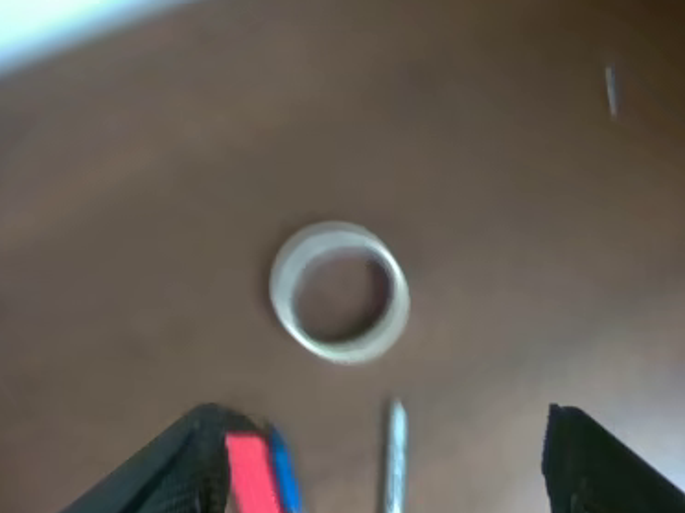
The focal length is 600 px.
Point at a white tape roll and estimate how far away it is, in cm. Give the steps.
Position in the image: (330, 238)
Endpoints: (288, 241), (391, 344)
Apparent size = √((391 - 288)² + (344 - 241)²) = 146 px
Real size ≈ 11.1 cm
Distance = focal length · real size / apparent size = 600 · 11.1 / 146 = 45.6 cm
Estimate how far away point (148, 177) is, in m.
0.47
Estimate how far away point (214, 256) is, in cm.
45.7
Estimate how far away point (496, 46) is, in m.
0.52
